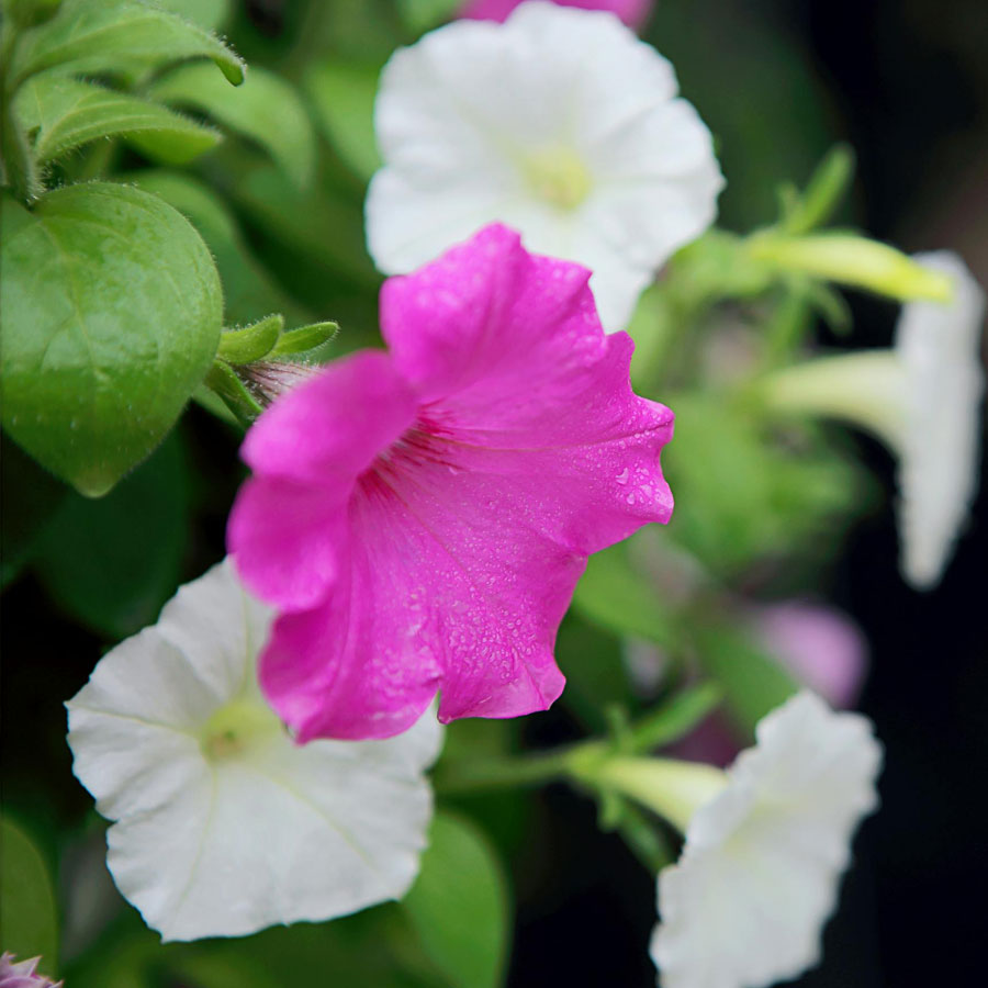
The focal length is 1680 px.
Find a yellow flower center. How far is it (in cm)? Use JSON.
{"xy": [237, 728], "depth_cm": 27.4}
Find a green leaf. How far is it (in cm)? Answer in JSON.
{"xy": [103, 116], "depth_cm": 24.5}
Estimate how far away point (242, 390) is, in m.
0.235
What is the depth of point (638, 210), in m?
0.294
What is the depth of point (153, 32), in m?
0.225
